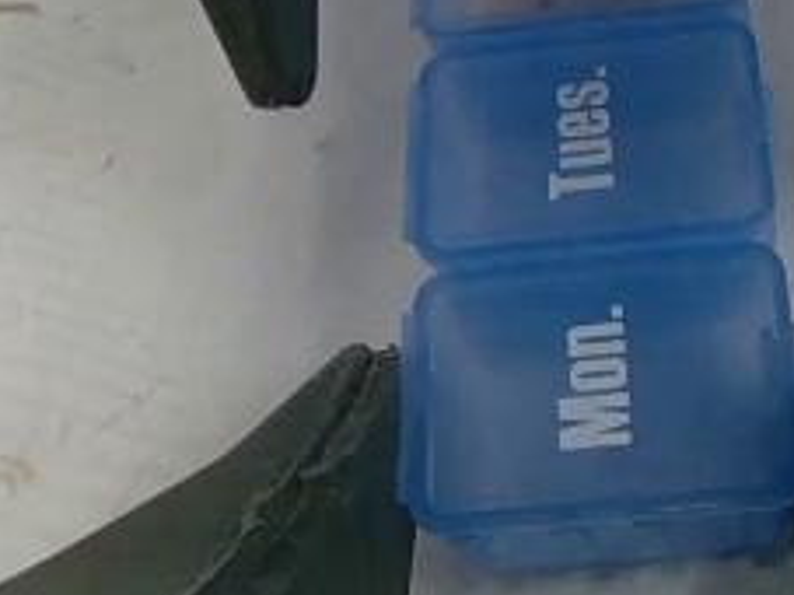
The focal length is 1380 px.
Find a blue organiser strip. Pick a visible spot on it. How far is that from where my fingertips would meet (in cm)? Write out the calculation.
Where the fingertips would meet: at (607, 383), depth ≈ 14.9 cm
Blue organiser strip: at (599, 341), depth ≈ 13.4 cm
Ahead = object depth − fingertip depth = 13.4 − 14.9 = -1.5 cm
Right of the fingertips ≈ -0.1 cm
Down from the fingertips ≈ -0.6 cm
Straight-line distance = √(ahead² + right² + down²) = √((-1.5)² + (-0.1)² + (-0.6)²) = 1.6 cm
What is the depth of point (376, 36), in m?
0.19
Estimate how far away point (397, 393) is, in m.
0.13
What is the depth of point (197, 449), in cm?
16.2
